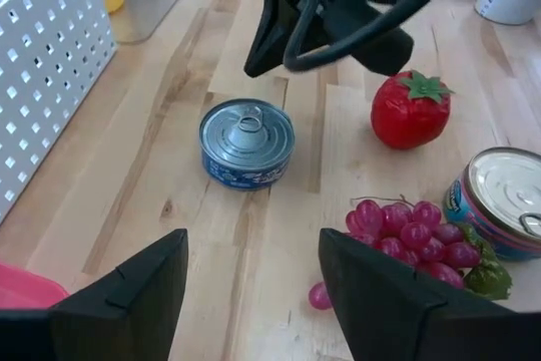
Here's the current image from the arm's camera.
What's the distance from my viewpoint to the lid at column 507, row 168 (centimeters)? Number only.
25.6
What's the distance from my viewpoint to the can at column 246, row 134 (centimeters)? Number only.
27.7
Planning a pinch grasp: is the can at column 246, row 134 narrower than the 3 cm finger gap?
nope
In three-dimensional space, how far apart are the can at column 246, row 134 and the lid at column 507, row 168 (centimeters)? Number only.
21.0
